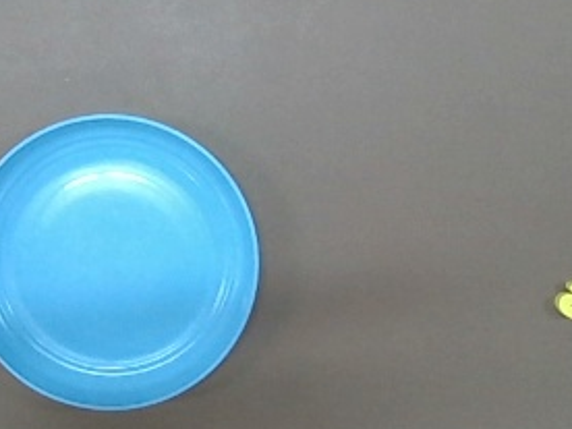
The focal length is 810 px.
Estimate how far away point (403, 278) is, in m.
0.557
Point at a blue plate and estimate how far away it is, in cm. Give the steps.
Pixel: (110, 262)
Edges: (109, 115), (109, 409)
Span in the image = 409 − 115 = 294 px
Real span ≈ 19.7 cm
Depth = focal length × real span ÷ span in the image = 810 × 19.7 ÷ 294 = 54.3 cm
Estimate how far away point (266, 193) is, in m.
0.552
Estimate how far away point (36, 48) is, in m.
0.545
